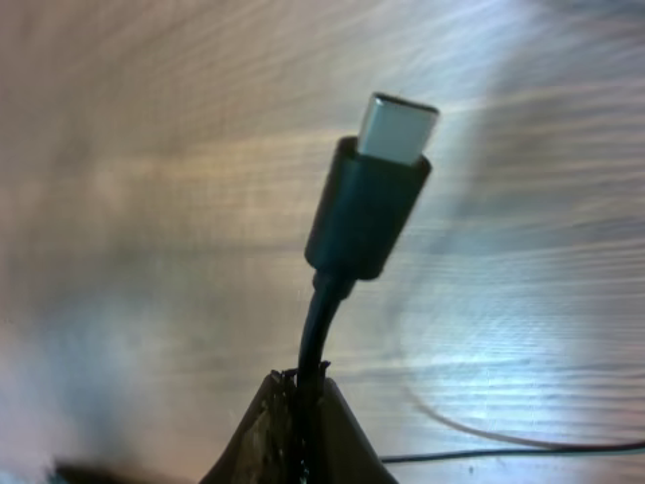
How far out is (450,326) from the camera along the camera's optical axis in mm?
289

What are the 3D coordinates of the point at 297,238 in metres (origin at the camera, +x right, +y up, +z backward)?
(-0.018, 0.002, -0.308)

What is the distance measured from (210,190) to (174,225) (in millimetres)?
50

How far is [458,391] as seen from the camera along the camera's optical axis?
304mm

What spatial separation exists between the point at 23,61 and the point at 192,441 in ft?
1.25

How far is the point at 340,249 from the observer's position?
0.291 ft

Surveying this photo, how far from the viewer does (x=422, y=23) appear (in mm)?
232

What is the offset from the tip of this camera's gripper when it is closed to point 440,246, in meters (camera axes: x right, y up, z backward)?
(0.075, 0.032, -0.177)

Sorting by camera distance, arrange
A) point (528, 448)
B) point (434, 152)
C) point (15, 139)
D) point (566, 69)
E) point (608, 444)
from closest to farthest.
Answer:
point (566, 69) < point (434, 152) < point (608, 444) < point (528, 448) < point (15, 139)

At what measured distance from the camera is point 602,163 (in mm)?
225

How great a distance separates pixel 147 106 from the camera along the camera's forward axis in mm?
317

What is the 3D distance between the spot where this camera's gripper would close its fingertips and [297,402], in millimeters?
17

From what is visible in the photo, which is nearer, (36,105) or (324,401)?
(324,401)

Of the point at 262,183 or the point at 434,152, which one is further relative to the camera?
the point at 262,183

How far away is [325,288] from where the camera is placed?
0.09m

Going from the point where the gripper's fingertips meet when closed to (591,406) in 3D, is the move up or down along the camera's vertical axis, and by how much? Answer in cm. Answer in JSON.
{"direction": "down", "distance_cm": 6.8}

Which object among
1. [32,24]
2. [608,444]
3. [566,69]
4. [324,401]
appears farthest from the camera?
[32,24]

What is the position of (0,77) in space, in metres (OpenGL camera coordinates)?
(-0.276, 0.141, -0.362)

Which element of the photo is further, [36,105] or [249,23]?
[36,105]

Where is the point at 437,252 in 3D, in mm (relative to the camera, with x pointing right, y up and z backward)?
(71, -6, -274)

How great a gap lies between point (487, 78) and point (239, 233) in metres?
0.19

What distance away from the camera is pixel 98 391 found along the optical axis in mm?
475

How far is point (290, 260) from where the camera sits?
317mm

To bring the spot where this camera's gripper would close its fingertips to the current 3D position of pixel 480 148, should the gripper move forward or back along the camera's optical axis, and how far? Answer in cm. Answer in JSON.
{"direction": "forward", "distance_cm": 14.9}

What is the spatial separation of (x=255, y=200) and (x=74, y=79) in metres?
0.18

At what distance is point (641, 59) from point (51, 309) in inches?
20.71

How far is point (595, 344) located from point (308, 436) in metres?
0.25
